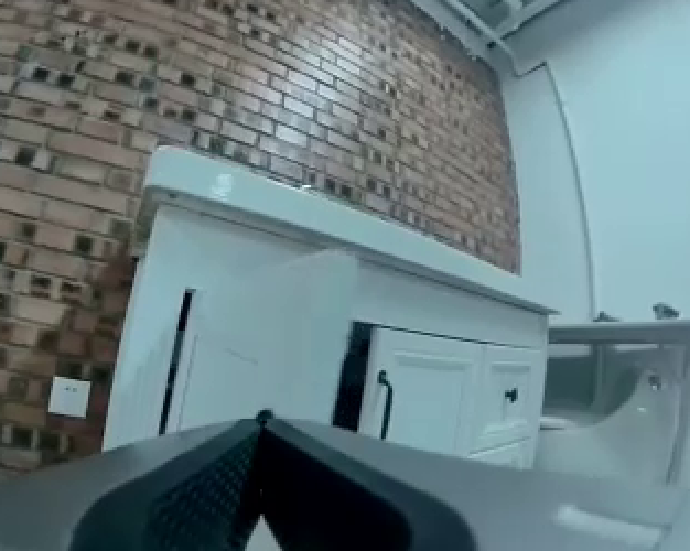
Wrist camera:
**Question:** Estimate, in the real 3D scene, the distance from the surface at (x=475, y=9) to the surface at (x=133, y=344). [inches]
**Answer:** about 108.9 inches

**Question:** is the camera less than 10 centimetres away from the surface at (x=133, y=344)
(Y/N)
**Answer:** N

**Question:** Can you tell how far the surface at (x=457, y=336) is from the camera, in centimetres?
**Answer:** about 63.6 centimetres

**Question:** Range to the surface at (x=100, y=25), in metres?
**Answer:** about 0.624 metres

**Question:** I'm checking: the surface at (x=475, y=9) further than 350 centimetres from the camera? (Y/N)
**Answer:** N

